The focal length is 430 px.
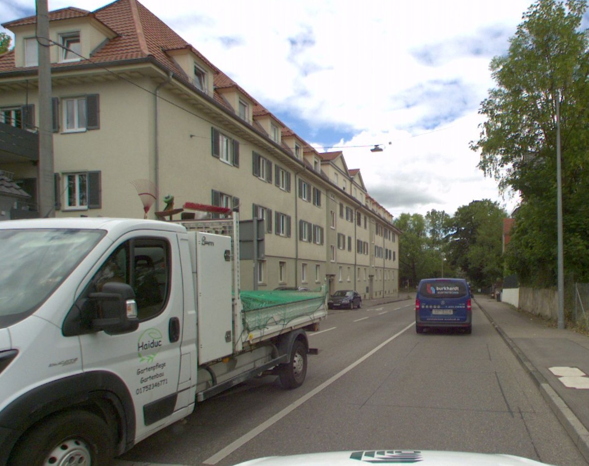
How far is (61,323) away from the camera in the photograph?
10.3 feet

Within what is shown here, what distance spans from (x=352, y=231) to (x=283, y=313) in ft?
126

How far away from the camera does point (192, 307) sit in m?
4.37

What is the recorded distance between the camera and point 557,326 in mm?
13766

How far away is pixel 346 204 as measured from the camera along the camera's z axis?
42.4m

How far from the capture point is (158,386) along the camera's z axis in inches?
149

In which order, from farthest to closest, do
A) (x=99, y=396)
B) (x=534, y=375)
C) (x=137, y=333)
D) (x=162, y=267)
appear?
(x=534, y=375) > (x=162, y=267) > (x=137, y=333) > (x=99, y=396)

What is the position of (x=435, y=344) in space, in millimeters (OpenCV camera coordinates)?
(3771, 2918, 10902)

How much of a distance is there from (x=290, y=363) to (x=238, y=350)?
1034 millimetres

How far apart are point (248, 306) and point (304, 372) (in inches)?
84.1

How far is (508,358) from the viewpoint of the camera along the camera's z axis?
8.18m

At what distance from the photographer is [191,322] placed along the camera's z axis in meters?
4.31

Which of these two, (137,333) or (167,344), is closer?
(137,333)

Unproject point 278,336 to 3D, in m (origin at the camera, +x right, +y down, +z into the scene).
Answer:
(-0.21, 1.61, 6.88)

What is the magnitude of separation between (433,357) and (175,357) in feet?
20.7

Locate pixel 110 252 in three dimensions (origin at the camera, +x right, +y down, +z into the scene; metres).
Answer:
(-1.63, 0.20, 4.41)

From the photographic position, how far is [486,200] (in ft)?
197

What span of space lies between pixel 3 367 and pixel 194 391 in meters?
1.83

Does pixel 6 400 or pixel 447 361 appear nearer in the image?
pixel 6 400

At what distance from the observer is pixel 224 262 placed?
494 cm

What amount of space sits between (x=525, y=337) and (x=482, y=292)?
2547 inches

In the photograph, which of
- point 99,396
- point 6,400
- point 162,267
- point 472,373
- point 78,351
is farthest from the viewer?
point 472,373

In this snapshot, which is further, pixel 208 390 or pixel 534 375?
pixel 534 375
